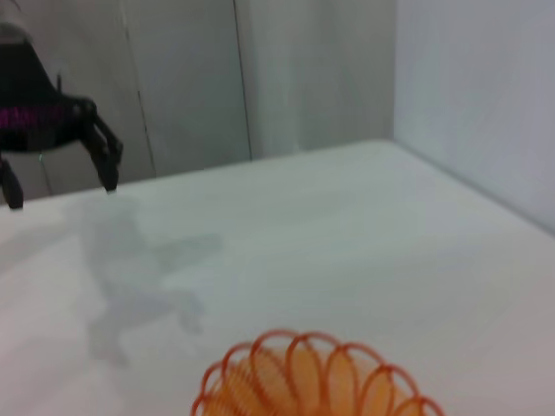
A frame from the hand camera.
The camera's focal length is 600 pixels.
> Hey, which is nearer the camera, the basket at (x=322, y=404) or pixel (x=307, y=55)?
basket at (x=322, y=404)
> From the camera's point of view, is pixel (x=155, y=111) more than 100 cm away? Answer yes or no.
yes
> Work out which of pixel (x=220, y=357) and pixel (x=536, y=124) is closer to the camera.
pixel (x=220, y=357)
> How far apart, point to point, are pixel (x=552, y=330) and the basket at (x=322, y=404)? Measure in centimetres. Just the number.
22.7
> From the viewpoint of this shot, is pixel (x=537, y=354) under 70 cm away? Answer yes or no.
yes
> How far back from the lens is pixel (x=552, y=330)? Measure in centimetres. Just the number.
49.3
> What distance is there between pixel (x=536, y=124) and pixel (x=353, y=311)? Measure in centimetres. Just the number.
28.5
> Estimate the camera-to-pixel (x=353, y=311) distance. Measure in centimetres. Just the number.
52.4
